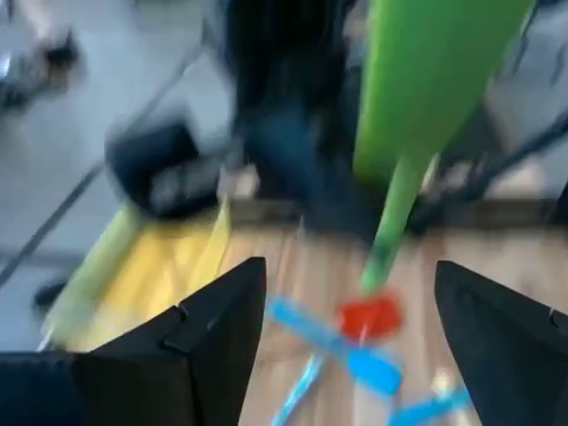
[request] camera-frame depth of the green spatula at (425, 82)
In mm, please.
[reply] about 85 mm
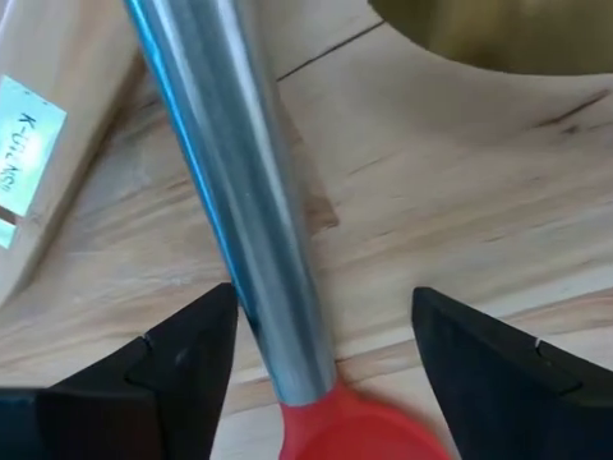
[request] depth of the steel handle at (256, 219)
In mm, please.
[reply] about 79 mm
